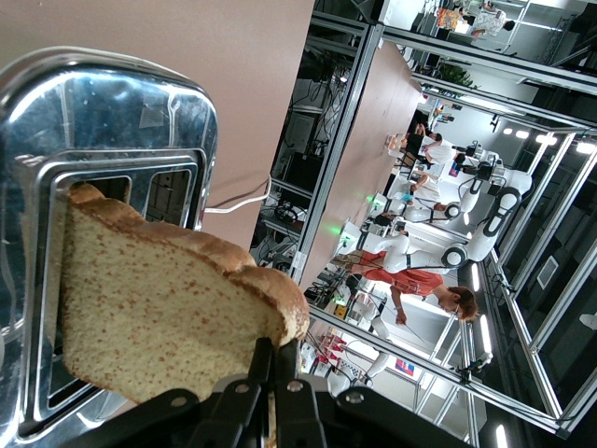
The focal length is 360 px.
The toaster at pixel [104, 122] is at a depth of 0.159 metres.
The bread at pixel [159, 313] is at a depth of 0.173 metres.
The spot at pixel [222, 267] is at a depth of 0.156 metres.
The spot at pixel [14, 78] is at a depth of 0.128 metres.
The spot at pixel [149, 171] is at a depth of 0.199 metres.
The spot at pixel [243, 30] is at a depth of 0.521 metres.
